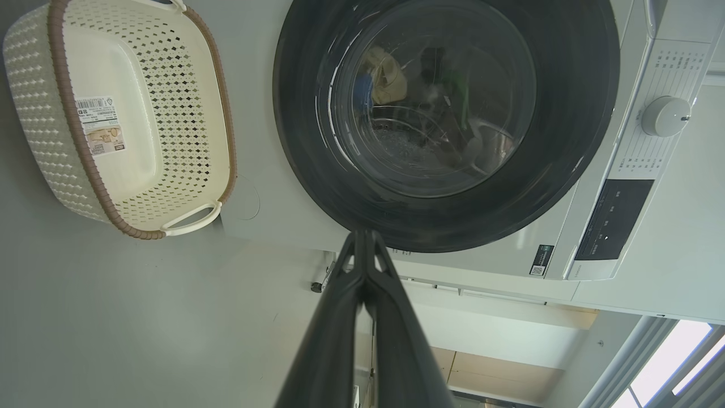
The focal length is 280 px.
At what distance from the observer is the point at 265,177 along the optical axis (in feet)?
1.722

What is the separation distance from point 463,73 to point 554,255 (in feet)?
1.114

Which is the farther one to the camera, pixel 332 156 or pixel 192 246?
pixel 192 246

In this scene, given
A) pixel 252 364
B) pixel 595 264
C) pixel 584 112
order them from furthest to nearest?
pixel 252 364
pixel 595 264
pixel 584 112

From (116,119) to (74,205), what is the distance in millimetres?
188

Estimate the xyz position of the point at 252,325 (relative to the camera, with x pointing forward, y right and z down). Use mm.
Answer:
(865, -349, 398)

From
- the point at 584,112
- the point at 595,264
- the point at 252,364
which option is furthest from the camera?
the point at 252,364

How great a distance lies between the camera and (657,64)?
0.338 meters

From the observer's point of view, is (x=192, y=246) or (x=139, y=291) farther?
(x=192, y=246)

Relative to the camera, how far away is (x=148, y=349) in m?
0.498

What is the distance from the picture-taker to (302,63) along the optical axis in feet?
1.355

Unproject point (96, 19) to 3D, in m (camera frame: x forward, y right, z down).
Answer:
(0.297, -0.309, -0.208)

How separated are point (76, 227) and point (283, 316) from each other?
840mm

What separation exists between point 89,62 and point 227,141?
0.206 meters

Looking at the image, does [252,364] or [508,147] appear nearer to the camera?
[508,147]

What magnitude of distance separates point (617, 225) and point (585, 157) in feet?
0.514

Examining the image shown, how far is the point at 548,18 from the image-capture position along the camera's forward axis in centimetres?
34.3

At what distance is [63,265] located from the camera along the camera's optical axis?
357 mm

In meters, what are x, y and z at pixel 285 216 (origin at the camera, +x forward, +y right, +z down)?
(0.550, -0.154, 0.036)

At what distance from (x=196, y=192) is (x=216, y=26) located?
0.896ft

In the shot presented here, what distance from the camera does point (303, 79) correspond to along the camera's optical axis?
0.424 metres

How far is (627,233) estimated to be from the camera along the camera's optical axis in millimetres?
449

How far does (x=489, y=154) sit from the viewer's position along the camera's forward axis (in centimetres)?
44.2
